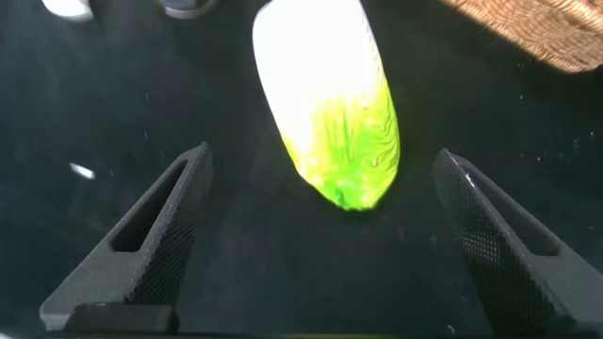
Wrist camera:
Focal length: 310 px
Query: farther from camera: the spot at pixel x=25, y=41 or the napa cabbage at pixel x=330, y=104?
Result: The spot at pixel x=25, y=41.
Query: Is the spot at pixel x=43, y=64 more distant from the camera than 10 cm? (yes/no)
Result: Yes.
Query: Please determine how far apart the spot at pixel x=43, y=64 and the spot at pixel x=21, y=216 are. Use centimetres. A rough figure will do.
Result: 14 cm.
Query: how about the spot at pixel x=21, y=216, is it farther than 67 cm from the camera
(yes/no)
Result: No.
Query: The spot at pixel x=250, y=297 — depth in centimetres? A rough figure will do.
Result: 29 cm.
